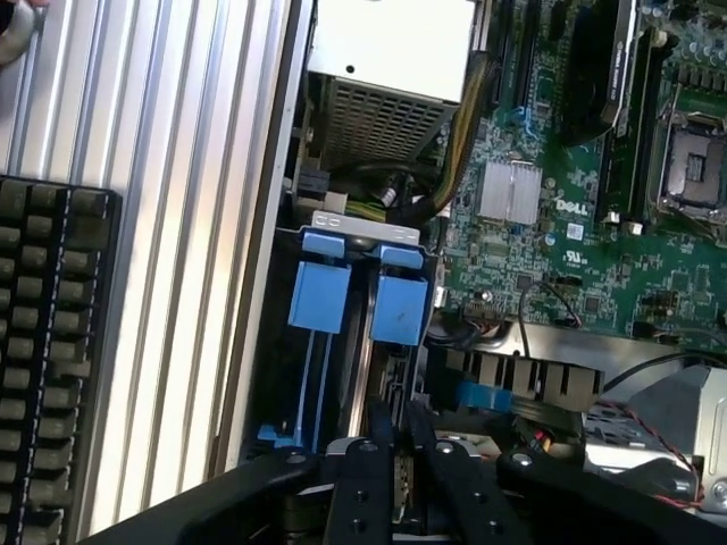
nearer of the disk @ column 400, row 308 and the green motherboard @ column 534, row 244 - The disk
the black keyboard @ column 46, row 341 distance from lens - 28cm
the spot at pixel column 133, row 116 range from camera - 32cm
